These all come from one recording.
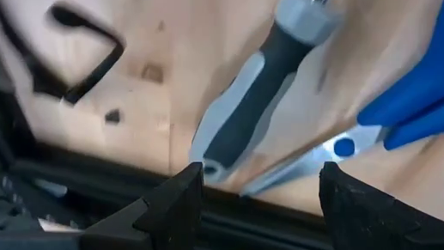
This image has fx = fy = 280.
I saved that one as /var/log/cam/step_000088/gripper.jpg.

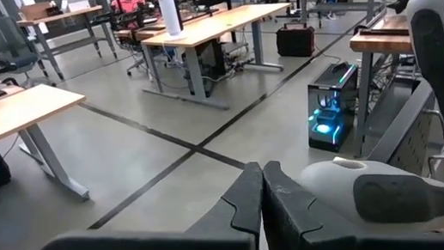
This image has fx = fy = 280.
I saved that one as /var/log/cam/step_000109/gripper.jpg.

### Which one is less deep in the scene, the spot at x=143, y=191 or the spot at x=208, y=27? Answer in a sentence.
When the spot at x=143, y=191 and the spot at x=208, y=27 are compared by distance to the camera, the closer is the spot at x=143, y=191.

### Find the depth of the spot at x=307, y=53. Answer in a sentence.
Relative to the camera, the spot at x=307, y=53 sits at a depth of 151.8 inches.

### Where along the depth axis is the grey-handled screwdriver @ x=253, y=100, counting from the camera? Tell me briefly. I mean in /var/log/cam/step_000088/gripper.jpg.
The scene depth at the grey-handled screwdriver @ x=253, y=100 is 4.3 inches.

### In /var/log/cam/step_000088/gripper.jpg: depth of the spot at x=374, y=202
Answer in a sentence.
The distance from the camera to the spot at x=374, y=202 comes out to 2.8 inches.

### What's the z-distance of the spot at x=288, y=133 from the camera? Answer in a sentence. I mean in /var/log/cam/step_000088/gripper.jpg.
The distance from the camera to the spot at x=288, y=133 comes out to 5.5 inches.

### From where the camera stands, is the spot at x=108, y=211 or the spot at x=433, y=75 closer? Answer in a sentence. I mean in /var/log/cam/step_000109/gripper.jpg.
Between the spot at x=108, y=211 and the spot at x=433, y=75, the one more in the foreground is the spot at x=433, y=75.

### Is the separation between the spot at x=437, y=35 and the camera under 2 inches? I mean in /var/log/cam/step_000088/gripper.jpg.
nope

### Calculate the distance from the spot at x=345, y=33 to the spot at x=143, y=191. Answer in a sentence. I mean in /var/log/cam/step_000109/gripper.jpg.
The direct distance between the spot at x=345, y=33 and the spot at x=143, y=191 works out to 166.2 inches.

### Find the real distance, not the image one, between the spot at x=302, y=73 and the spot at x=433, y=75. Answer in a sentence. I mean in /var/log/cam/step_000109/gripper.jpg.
The distance from the spot at x=302, y=73 to the spot at x=433, y=75 is 136.4 inches.

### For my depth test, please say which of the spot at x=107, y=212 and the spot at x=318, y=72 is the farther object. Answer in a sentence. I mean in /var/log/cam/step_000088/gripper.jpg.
From the camera's viewpoint, the farther of the spot at x=107, y=212 and the spot at x=318, y=72 is the spot at x=107, y=212.

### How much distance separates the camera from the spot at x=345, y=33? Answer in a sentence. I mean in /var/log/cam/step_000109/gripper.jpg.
The distance from the camera to the spot at x=345, y=33 is 181.3 inches.

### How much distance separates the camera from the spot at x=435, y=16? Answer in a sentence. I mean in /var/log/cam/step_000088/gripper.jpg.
In camera coordinates, the spot at x=435, y=16 has a depth of 3.5 inches.

